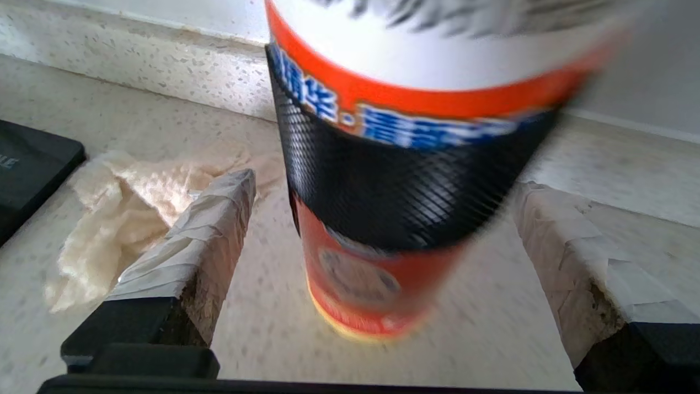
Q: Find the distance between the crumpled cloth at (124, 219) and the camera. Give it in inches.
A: 6.6in
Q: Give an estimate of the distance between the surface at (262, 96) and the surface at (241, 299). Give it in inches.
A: 4.8in
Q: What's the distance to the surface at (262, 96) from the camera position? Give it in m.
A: 0.220m
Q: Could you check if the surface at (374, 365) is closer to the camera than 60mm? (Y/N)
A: N
